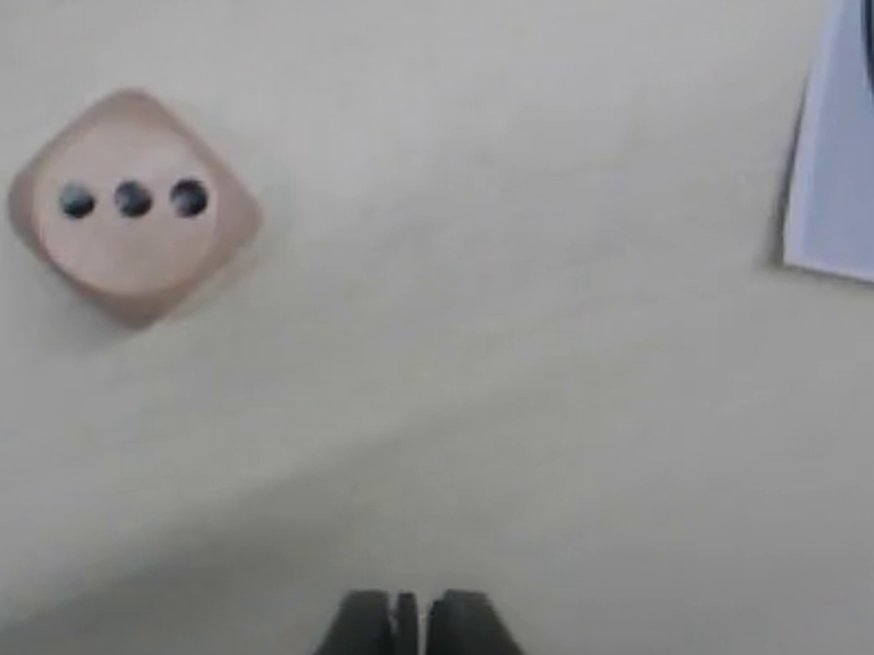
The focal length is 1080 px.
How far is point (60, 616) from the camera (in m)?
0.195
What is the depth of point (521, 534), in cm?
20.5
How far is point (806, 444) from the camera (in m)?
0.211
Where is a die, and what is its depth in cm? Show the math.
Location: (131, 206)
Edge pixels: (57, 134), (204, 281)
Size in the image = √((204 - 57)² + (281 - 134)²) = 208 px
Real size ≈ 3.0 cm
Distance = focal length × real size / size in the image = 1080 × 3.0 / 208 = 15.6 cm
